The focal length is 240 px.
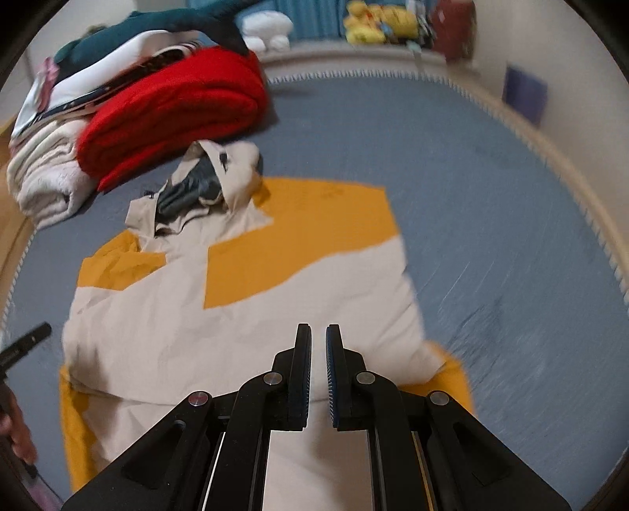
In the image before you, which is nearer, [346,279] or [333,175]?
[346,279]

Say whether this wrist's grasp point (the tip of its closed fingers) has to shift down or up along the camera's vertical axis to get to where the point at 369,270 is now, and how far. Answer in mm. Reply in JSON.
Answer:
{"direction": "up", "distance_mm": 31}

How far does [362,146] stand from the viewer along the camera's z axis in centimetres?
45.6

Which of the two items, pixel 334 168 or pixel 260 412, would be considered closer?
pixel 260 412

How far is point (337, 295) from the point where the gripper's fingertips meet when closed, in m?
0.141

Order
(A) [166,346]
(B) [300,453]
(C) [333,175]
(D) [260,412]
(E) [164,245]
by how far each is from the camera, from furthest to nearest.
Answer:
(C) [333,175]
(E) [164,245]
(A) [166,346]
(B) [300,453]
(D) [260,412]

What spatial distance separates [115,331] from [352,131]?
60.7cm

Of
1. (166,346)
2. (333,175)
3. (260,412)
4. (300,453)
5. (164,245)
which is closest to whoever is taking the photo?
(260,412)

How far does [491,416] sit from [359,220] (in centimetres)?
30.8

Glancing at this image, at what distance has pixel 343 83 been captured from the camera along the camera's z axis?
28.18 inches

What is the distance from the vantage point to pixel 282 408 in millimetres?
70

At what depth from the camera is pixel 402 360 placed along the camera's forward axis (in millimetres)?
211

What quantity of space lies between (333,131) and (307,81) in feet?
1.630

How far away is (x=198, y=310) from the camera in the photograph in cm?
27.0

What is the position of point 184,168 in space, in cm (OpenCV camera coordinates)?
(-30.8, -23.2, 47.8)

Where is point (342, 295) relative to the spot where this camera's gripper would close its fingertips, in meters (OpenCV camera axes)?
(0.029, -0.004, 0.138)

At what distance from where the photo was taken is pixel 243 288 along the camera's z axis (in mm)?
278

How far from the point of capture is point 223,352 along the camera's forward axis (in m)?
0.243

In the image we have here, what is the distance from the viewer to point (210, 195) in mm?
327

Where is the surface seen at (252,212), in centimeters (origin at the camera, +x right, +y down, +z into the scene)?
(-8.9, -7.7, 33.2)

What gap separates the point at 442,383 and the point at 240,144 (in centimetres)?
52.0

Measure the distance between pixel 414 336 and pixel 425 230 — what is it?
0.170 meters

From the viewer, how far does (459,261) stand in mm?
292

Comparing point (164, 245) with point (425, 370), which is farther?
point (164, 245)

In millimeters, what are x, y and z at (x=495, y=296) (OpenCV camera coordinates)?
(241, 41, 257)

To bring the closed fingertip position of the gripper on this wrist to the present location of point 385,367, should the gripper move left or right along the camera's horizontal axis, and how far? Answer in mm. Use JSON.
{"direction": "right", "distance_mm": 65}

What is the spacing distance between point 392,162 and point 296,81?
701 millimetres
